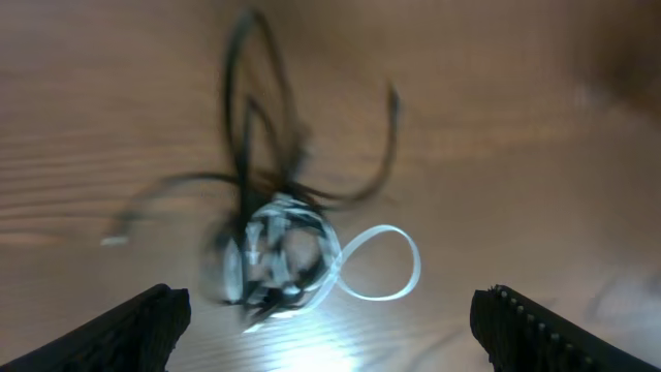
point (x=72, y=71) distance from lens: 29.2 centimeters
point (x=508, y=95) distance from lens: 36.7 centimeters
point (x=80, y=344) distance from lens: 6.1 centimeters
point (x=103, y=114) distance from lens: 29.7 centimeters
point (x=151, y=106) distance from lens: 30.4 centimeters
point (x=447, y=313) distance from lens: 35.9 centimeters
